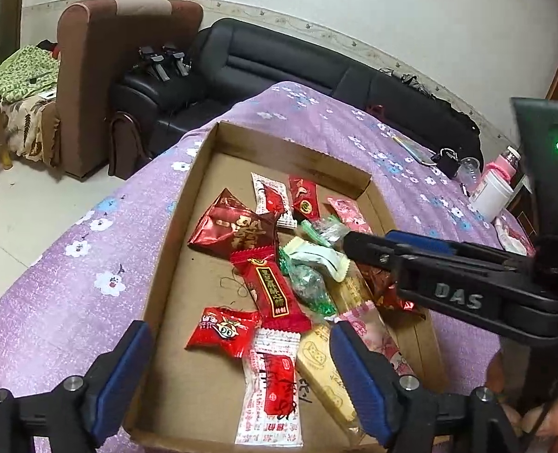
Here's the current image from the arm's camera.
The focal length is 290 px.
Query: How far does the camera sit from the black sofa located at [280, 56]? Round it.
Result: 1.39 meters.
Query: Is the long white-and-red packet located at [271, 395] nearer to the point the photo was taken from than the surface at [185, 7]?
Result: Yep.
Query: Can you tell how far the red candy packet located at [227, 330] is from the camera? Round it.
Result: 0.15 meters.
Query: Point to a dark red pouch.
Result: [229, 225]
